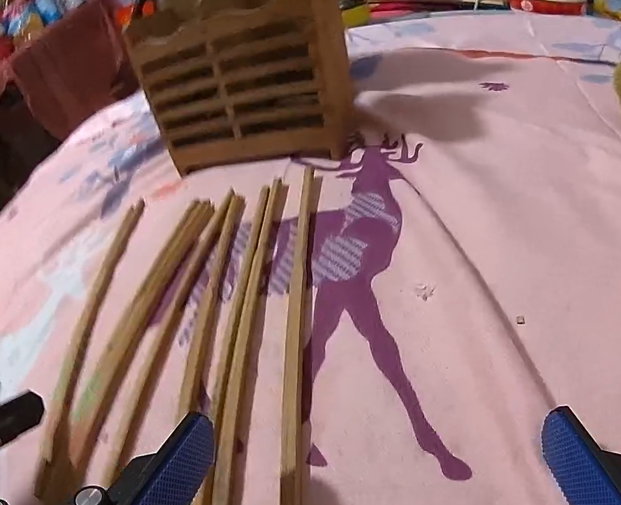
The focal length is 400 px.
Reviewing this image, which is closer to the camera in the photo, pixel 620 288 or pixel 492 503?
pixel 492 503

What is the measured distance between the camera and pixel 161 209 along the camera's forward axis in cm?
28.6

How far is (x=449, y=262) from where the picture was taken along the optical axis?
17.2cm

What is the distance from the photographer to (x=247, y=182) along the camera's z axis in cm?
27.5

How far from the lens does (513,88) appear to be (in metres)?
0.286

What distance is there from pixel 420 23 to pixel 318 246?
41.2cm

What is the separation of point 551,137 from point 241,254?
0.211m

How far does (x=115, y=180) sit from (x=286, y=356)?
11.46 inches

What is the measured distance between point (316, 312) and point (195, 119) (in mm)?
192

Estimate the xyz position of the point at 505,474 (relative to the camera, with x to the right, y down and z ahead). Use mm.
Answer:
(61, 71, 103)

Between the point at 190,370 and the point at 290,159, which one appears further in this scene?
the point at 290,159

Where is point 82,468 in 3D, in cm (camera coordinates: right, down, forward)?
(-11.5, 9.6, 14.8)

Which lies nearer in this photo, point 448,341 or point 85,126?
point 448,341

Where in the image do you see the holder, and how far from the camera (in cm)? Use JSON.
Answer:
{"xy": [244, 80], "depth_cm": 25.1}

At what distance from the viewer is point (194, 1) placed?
0.269 metres

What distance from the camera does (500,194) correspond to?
0.195m

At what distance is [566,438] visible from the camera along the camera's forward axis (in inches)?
3.11

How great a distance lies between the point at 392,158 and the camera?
0.802 feet
